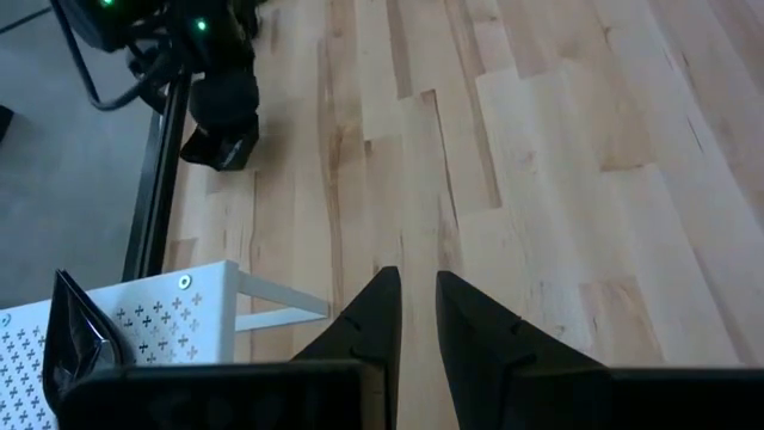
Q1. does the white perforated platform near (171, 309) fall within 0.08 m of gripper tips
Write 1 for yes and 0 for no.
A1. 0

